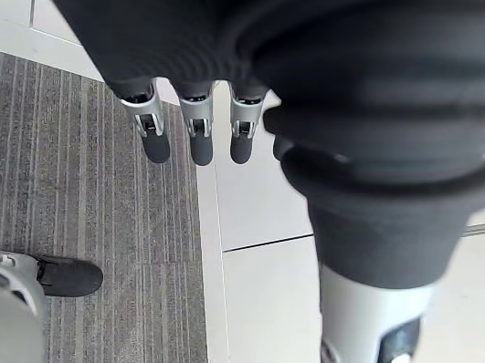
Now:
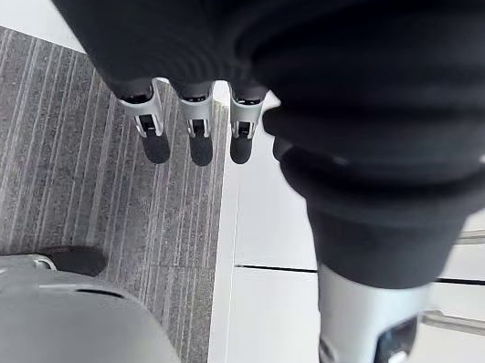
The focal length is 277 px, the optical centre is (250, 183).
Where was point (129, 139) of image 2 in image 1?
[105, 146]
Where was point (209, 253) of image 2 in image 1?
[194, 246]
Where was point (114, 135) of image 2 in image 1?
[90, 143]
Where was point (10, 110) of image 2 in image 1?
out of view
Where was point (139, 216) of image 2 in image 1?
[125, 219]
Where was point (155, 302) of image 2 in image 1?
[152, 298]
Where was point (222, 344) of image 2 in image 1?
[220, 323]
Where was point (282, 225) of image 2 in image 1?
[267, 206]
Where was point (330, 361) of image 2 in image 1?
on the gripper
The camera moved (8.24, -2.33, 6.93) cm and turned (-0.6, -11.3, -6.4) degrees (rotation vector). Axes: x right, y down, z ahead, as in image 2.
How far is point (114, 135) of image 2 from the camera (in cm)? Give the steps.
Same point in image 1: (90, 143)
Lens distortion: small
Corrected for the turn = (90, 143) rotated by (0.6, 11.3, 6.4) degrees = (161, 130)
Shift in x = 161 - 114 = 47 px
Pixels from centre = 161 - 250 = -89 px
Depth = (focal length × move right - pixels from centre × move ahead) / shift = (277 × 8.24 - (-89) × 6.93) / 47 = (2282.48 - (-616.77)) / 47 = 2899.25 / 47 = 61.7 cm
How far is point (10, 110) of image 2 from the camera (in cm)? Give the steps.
Same point in image 1: out of view, so can't triangulate
Estimated depth ≈ 52.9 cm
